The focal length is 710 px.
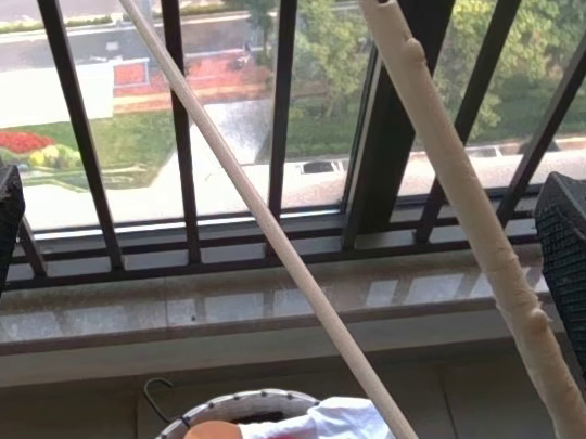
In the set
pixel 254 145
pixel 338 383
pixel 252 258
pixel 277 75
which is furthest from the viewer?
pixel 338 383

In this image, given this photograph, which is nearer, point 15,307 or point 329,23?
point 329,23

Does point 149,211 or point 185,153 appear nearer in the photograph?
point 185,153

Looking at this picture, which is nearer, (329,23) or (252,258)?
(329,23)

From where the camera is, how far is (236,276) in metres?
1.26

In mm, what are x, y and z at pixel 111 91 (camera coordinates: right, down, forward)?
(-234, -165, 896)

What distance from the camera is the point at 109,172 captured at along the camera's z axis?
103.4 cm

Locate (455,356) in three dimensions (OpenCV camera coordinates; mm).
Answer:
(325, 277, 1485)

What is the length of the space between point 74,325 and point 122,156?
34.8 cm

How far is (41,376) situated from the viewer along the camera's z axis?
1315 millimetres

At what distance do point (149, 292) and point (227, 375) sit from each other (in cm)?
28.3

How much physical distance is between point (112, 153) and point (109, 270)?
10.36 inches

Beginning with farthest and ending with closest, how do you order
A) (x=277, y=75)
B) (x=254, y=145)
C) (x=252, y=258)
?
(x=252, y=258) → (x=254, y=145) → (x=277, y=75)

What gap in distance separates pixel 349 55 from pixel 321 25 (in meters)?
0.07

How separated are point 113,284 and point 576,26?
816 mm

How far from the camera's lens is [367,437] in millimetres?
1024

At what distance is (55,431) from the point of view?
1353 millimetres

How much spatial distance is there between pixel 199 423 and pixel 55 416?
47.1 cm

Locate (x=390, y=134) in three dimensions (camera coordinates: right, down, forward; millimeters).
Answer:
(139, -124, 1057)

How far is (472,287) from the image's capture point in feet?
4.18

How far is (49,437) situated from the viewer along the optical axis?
134.7 centimetres

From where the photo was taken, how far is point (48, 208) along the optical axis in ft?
3.57

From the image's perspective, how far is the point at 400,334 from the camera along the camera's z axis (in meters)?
1.39
